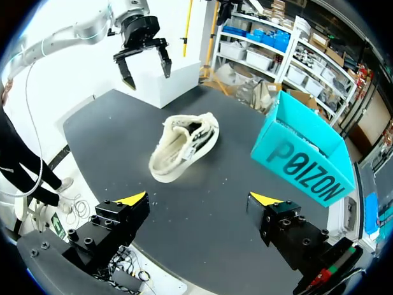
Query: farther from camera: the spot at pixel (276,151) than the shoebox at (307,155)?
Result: Yes.
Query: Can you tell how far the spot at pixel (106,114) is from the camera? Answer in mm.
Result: 461 millimeters.
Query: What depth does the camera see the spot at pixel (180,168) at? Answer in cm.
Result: 32.6 centimeters.
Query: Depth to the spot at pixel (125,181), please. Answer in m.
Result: 0.309 meters.
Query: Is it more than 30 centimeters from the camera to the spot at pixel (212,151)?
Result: Yes.
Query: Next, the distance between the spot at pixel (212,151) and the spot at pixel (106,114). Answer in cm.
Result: 45.4 centimeters.
